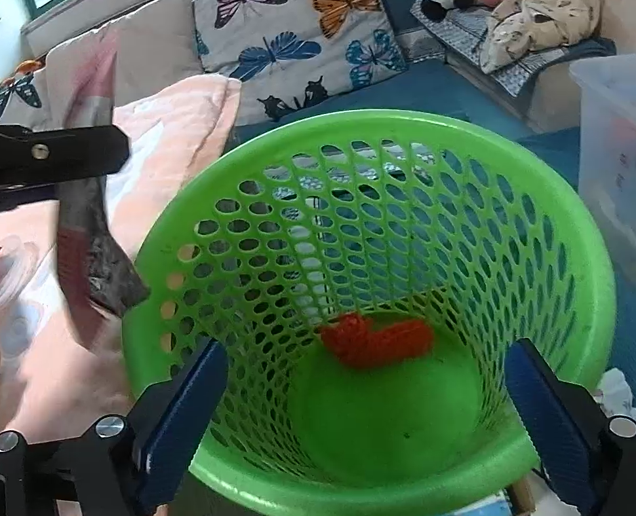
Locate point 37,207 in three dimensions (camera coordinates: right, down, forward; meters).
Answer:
(-0.331, -0.053, 0.388)

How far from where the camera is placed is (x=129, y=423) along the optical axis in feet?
0.253

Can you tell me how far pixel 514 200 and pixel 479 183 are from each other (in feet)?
0.101

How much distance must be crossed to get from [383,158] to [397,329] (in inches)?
7.23

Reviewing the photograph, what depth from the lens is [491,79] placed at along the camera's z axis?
854 mm

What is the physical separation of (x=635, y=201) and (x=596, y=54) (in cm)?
46.8

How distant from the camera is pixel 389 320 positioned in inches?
16.33

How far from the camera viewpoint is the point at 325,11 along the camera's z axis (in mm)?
990

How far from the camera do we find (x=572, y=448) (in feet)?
0.217

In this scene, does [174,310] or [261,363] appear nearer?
[174,310]

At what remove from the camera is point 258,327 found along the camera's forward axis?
0.339 metres

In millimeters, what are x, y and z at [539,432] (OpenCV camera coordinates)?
(53, 44, 82)

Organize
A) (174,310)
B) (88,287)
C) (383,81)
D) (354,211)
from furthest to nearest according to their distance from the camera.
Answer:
1. (383,81)
2. (354,211)
3. (174,310)
4. (88,287)

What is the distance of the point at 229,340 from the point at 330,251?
0.128m

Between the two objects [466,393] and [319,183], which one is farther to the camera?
[466,393]

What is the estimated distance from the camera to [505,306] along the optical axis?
0.950ft

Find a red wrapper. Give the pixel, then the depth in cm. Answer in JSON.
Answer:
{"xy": [376, 337], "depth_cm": 39.6}

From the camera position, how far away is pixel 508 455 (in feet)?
0.414
